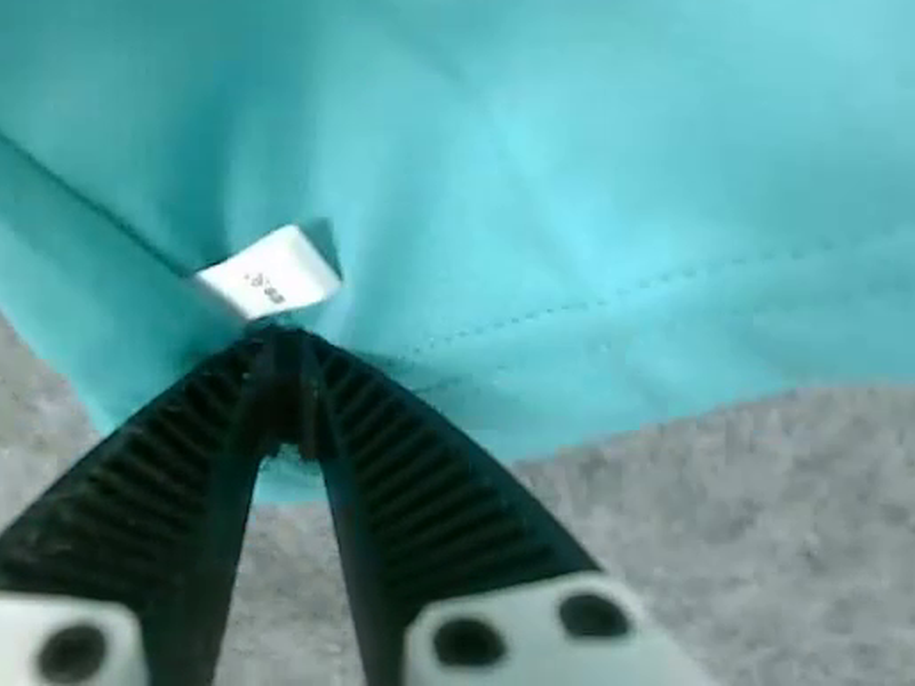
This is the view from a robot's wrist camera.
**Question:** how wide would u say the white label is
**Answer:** 0.016m.

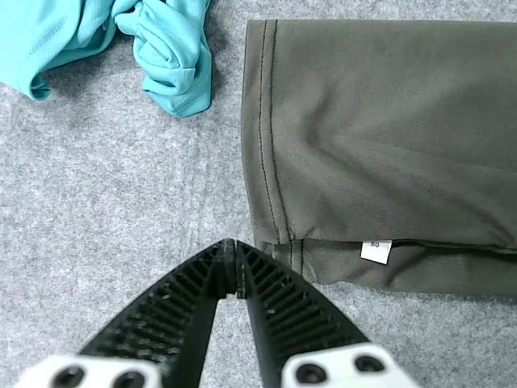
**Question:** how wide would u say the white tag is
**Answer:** 0.015m.

